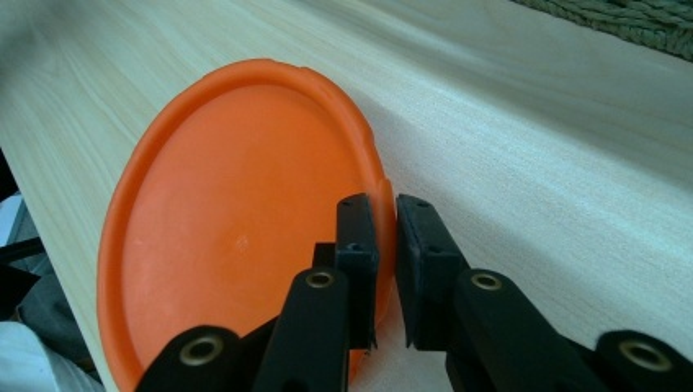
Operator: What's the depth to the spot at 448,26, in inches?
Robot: 6.2
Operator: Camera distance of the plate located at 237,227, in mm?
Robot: 145
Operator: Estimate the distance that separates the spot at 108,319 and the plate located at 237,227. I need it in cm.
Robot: 6.8
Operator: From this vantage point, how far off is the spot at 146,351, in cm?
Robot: 13.8
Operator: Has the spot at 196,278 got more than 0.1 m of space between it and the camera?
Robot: Yes.
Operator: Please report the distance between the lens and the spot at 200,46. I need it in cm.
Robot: 22.1
